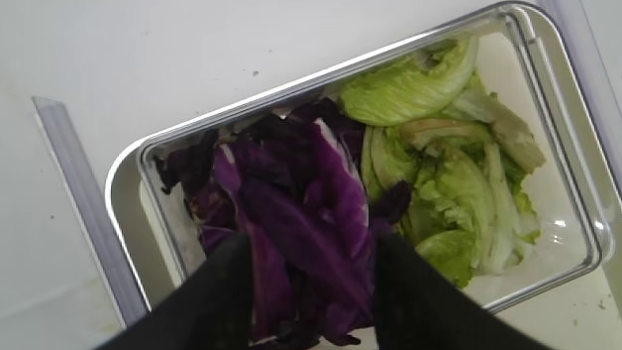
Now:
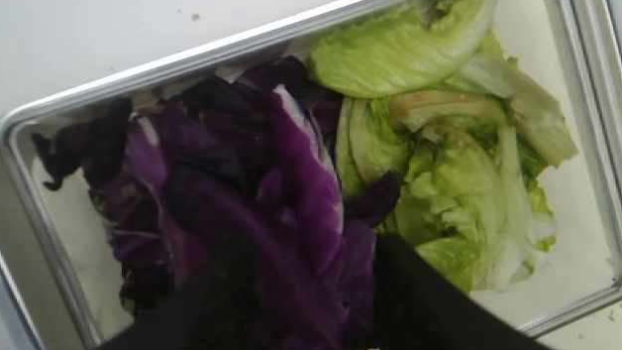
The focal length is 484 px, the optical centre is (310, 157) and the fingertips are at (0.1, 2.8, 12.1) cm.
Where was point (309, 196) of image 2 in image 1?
[343, 199]
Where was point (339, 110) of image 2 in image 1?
[363, 136]
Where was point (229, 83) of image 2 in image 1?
[282, 119]
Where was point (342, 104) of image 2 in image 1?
[365, 131]
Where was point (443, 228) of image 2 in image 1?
[446, 223]
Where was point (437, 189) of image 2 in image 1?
[439, 193]
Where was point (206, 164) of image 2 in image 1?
[267, 176]
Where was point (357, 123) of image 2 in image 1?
[376, 145]
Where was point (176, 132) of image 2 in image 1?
[246, 154]
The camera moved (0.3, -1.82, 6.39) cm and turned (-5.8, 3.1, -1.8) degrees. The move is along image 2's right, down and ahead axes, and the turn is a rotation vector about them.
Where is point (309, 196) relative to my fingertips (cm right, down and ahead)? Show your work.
In image 1: (343, 199)
Lens distortion: small
With the camera's turn undone = (343, 199) rotated by (5.8, -3.1, 1.8) degrees = (316, 150)
Parallax in y = 150 − 196 = -46 px
Pixels from centre = 150 − 157 = -7 px
Depth = (focal length × move down − pixels from centre × move ahead) / parallax = (484 × (-1.82) − (-7) × 6.39) / (-46) = (-880.88 − (-44.73)) / (-46) = -836.15 / (-46) = 18.2 cm
Right of the camera = (x − centre x) × depth / focal length = (309 − 310) × 18.2 / 484 = 0.0 cm
Down from the camera = (y − centre y) × depth / focal length = (196 − 157) × 18.2 / 484 = 1.5 cm
From the fingertips = (right, down, depth) − fingertips = (0.0, 1.5, 18.2) − (0.1, 2.8, 12.1) = (-0.1, -1.3, 6.1) cm
Between the fingers? no
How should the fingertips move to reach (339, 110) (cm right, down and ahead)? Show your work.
In image 1: (363, 136)
Lens distortion: small
With the camera's turn undone = (363, 136) rotated by (5.8, -3.1, 1.8) degrees = (338, 88)
Parallax in y = 88 − 110 = -22 px
Pixels from centre = 88 − 157 = -69 px
Depth = (focal length × move down − pixels from centre × move ahead) / parallax = (484 × (-1.82) − (-69) × 6.39) / (-22) = (-880.88 − (-440.91)) / (-22) = -439.97 / (-22) = 20.0 cm
Right of the camera = (x − centre x) × depth / focal length = (339 − 310) × 20.0 / 484 = 1.2 cm
Down from the camera = (y − centre y) × depth / focal length = (110 − 157) × 20.0 / 484 = -1.9 cm
From the fingertips = (right, down, depth) − fingertips = (1.2, -1.9, 20.0) − (0.1, 2.8, 12.1) = (1.1, -4.7, 7.9) cm
Between the fingers? no
